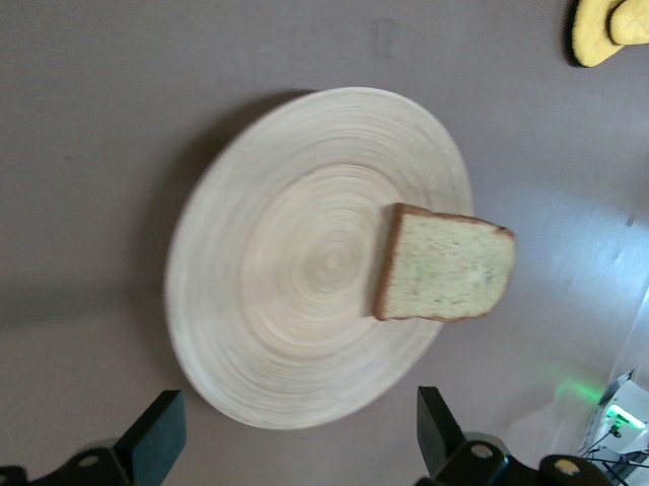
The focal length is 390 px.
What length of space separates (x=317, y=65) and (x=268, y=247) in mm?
146

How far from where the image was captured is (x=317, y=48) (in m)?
0.296

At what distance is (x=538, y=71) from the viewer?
0.445m

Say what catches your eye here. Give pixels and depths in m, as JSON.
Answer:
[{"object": "plate", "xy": [293, 273], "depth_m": 0.338}]

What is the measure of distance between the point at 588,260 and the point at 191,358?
699 millimetres

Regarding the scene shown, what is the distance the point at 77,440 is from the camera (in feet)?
0.958

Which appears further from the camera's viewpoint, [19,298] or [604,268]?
[604,268]

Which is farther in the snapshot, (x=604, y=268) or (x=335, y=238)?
(x=604, y=268)

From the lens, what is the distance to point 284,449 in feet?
1.388

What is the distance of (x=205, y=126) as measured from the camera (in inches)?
10.67

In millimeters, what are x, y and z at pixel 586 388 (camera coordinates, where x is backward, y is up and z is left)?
(-925, -335, -615)

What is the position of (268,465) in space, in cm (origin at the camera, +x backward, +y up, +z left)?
(-41.7, -23.3, 6.4)

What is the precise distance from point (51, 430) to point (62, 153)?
198 millimetres

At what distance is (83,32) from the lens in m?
0.218

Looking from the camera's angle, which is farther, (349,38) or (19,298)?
(349,38)

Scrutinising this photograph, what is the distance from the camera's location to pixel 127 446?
4.51 inches

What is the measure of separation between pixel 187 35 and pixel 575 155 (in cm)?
53.2

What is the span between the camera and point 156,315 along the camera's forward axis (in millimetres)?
297
